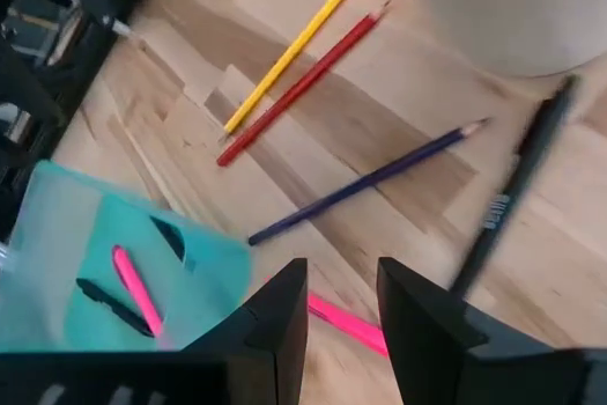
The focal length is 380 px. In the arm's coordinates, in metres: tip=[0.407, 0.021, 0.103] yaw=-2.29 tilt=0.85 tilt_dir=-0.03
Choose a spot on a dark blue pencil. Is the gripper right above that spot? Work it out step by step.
Dark blue pencil: pixel (457, 134)
Spot straight below the gripper: (454, 289)
Gap right in the picture ≈ 0.010 m
Gap up in the picture ≈ 0.083 m
Picture right, in the arm's axes = (cos(yaw), sin(yaw)) = (cos(-2.29), sin(-2.29)) = (-0.659, -0.752)
Picture up, in the arm's axes = (-sin(yaw), cos(yaw)) = (0.752, -0.659)
Move = gap right × picture right + gap up × picture up = 0.010 × (-0.659, -0.752) + 0.083 × (0.752, -0.659) = (0.056, -0.062) m
New position = tip + move = (0.407, 0.021) + (0.056, -0.062) = (0.463, -0.041) m
Length of the move = √(0.056² + (-0.062)²) = 0.084 m
Lined up (within 0.02 m)? 0.084 ≥ 0.02, so no
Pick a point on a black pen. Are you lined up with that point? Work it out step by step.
Black pen: pixel (94, 293)
Spot straight below the gripper: (454, 289)
Gap right in the picture ≈ -0.340 m
Gap up in the picture ≈ 0.003 m
Picture right, in the arm's axes = (cos(yaw), sin(yaw)) = (cos(-2.29), sin(-2.29)) = (-0.659, -0.752)
Picture up, in the arm's axes = (-sin(yaw), cos(yaw)) = (0.752, -0.659)
Move = gap right × picture right + gap up × picture up = -0.340 × (-0.659, -0.752) + 0.003 × (0.752, -0.659) = (0.226, 0.254) m
New position = tip + move = (0.407, 0.021) + (0.226, 0.254) = (0.633, 0.275) m
Length of the move = √(0.226² + 0.254²) = 0.340 m
Lined up (within 0.02 m)? 0.340 ≥ 0.02, so no
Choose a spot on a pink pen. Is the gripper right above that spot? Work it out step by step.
Pink pen: pixel (127, 273)
Spot straight below the gripper: (454, 289)
Gap right in the picture ≈ -0.283 m
Gap up in the picture ≈ 0.019 m
Picture right, in the arm's axes = (cos(yaw), sin(yaw)) = (cos(-2.29), sin(-2.29)) = (-0.659, -0.752)
Picture up, in the arm's axes = (-sin(yaw), cos(yaw)) = (0.752, -0.659)
Move = gap right × picture right + gap up × picture up = -0.283 × (-0.659, -0.752) + 0.019 × (0.752, -0.659) = (0.201, 0.200) m
New position = tip + move = (0.407, 0.021) + (0.201, 0.200) = (0.608, 0.221) m
Length of the move = √(0.201² + 0.200²) = 0.284 m
Lined up (within 0.02 m)? 0.284 ≥ 0.02, so no
